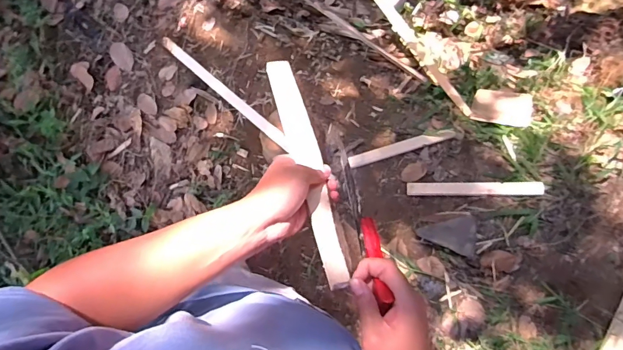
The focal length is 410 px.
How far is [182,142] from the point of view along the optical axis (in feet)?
5.026

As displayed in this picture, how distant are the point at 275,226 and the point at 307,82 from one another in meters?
1.065

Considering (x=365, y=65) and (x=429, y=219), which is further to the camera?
(x=365, y=65)

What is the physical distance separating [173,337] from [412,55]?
1.560 m

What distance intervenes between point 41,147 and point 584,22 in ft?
7.336

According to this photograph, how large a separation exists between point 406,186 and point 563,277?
50.5cm

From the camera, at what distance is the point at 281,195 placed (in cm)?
46.6

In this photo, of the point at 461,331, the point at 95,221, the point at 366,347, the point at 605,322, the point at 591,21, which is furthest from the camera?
the point at 591,21

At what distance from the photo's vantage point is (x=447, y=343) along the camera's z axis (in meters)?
1.218

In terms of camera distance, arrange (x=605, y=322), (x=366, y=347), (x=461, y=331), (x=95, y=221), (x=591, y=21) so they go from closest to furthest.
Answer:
(x=366, y=347), (x=605, y=322), (x=461, y=331), (x=95, y=221), (x=591, y=21)

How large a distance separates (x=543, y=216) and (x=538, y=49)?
2.895ft

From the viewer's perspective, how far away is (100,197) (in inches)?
60.10

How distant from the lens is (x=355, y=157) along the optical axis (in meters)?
1.387

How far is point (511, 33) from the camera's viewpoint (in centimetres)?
175.6

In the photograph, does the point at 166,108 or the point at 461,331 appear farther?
the point at 166,108

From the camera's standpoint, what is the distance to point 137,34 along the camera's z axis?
1.563 meters

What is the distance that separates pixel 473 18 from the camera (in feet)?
5.803

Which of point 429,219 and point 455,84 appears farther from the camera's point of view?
point 455,84

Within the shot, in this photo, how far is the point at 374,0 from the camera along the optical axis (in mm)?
1692

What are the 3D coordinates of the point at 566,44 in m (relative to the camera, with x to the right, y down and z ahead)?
(1.046, -0.535, 1.687)

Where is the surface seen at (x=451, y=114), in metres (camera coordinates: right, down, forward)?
(0.484, -0.211, 1.424)

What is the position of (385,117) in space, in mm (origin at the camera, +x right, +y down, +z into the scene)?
(261, -202, 1444)

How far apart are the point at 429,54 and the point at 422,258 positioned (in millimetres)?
814
